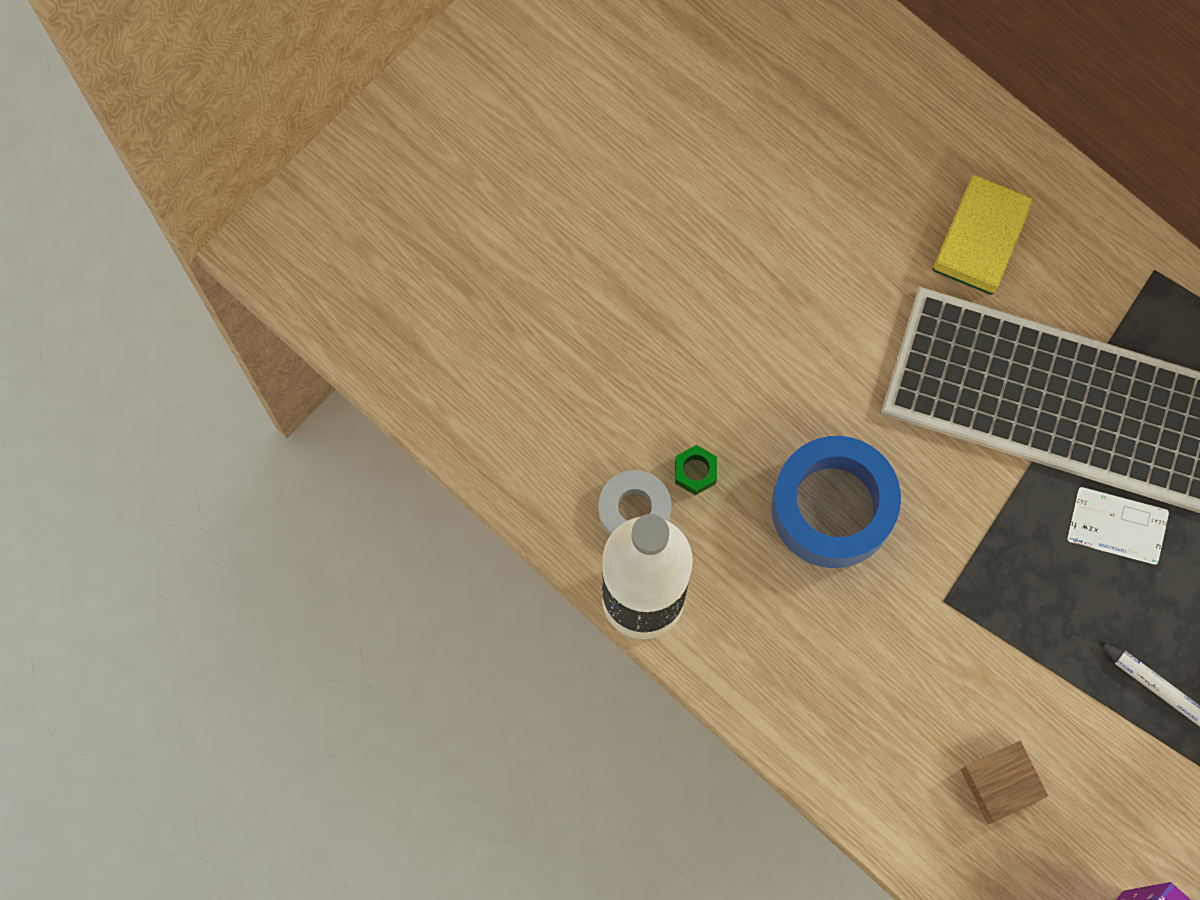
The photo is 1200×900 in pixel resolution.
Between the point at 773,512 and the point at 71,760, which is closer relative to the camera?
the point at 773,512

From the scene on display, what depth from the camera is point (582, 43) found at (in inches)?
84.16

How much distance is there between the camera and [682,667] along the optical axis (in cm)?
198.8

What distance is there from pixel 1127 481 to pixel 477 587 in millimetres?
955

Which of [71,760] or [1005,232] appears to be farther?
[71,760]

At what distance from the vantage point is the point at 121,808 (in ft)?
8.650

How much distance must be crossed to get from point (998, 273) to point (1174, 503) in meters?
0.271

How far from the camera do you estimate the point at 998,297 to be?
2.074 metres

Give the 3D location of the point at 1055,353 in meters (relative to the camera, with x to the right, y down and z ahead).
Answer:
(0.431, -0.091, 2.044)

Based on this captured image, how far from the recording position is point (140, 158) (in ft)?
6.037

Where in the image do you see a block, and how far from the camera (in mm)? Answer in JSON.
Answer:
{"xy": [1004, 782], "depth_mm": 1931}

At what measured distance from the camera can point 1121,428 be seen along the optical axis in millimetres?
2024

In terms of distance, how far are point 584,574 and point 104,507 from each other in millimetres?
945

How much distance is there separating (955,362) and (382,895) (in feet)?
3.398

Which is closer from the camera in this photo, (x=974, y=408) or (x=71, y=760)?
(x=974, y=408)

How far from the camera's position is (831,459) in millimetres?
1998

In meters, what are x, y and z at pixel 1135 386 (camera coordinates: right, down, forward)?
(0.504, -0.060, 2.033)

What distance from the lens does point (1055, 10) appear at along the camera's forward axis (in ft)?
8.111
